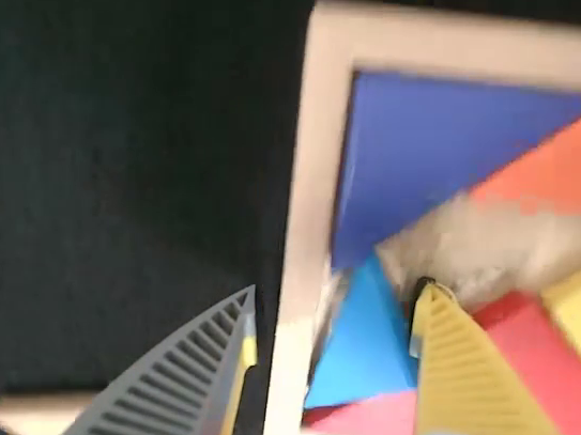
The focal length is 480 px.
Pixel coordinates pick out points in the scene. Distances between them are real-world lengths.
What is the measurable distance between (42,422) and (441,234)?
127mm

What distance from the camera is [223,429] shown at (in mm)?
96

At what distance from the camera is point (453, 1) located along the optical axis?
10.4cm

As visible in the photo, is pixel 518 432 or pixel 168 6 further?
pixel 168 6

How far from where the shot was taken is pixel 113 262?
132 millimetres

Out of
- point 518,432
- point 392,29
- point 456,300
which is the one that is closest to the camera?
point 518,432

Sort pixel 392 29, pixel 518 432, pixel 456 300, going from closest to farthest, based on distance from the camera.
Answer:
pixel 518 432 → pixel 392 29 → pixel 456 300

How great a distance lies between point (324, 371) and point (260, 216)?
0.152 feet

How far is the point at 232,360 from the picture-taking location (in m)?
0.104

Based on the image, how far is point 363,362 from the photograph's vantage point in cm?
12.8

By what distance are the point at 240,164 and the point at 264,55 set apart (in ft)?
0.086

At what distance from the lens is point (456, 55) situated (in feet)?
0.343

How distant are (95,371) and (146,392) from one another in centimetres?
6.5

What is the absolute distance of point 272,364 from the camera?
0.454ft

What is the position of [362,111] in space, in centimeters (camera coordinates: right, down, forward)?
(1.6, -2.4, 11.0)

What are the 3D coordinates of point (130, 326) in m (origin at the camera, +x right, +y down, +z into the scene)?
(-0.046, 0.031, 0.138)

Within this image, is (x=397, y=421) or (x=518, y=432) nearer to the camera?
(x=518, y=432)

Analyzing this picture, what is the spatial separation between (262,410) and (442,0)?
4.67 inches

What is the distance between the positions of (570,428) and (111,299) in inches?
5.10

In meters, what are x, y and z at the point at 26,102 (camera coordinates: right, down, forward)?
(-0.065, -0.028, 0.121)

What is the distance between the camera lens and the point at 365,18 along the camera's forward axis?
0.104m

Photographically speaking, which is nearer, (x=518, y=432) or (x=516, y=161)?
(x=518, y=432)

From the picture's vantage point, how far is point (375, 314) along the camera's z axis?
0.124 m
